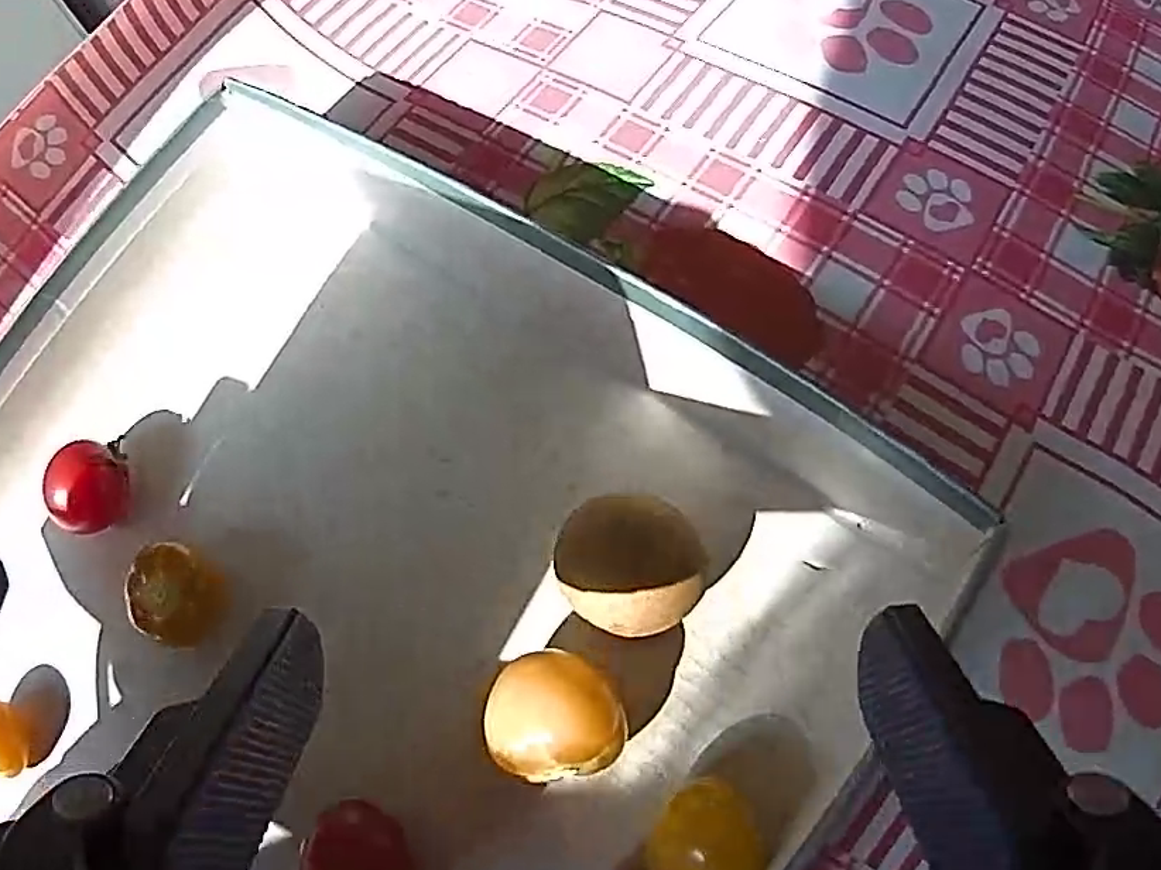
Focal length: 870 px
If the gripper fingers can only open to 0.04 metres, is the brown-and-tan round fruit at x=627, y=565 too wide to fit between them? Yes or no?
no
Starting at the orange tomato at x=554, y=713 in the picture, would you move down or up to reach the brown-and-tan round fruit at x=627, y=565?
up
